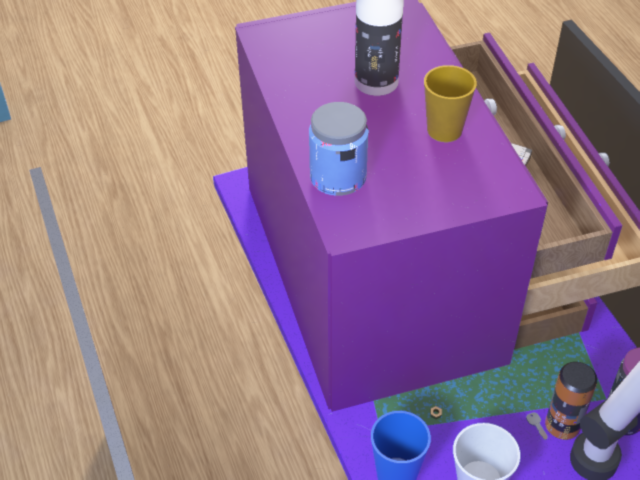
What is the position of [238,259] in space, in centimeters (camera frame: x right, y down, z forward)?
(-21.7, 5.2, 266.2)

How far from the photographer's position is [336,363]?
4.696 feet

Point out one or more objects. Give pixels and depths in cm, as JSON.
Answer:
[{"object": "jar", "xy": [338, 148], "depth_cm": 125.6}, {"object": "cup", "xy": [448, 110], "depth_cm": 133.7}]

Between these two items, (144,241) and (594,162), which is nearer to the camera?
(594,162)

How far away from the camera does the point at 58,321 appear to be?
252.9cm

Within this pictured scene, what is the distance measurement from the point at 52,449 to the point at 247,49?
3.895ft

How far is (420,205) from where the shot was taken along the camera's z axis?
4.299 ft

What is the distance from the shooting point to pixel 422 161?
1365 millimetres

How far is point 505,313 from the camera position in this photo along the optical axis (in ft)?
4.813

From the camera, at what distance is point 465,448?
1433mm

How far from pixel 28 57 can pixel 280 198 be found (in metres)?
2.010

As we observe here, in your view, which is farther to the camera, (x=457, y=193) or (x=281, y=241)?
(x=281, y=241)

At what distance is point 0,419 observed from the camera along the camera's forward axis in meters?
2.340

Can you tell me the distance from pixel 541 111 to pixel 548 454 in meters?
0.531

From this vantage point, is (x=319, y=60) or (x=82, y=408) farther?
(x=82, y=408)

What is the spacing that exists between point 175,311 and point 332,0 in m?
1.405

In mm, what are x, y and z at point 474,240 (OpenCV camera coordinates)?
(203, 1, 1317)

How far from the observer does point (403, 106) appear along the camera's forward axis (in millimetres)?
1442
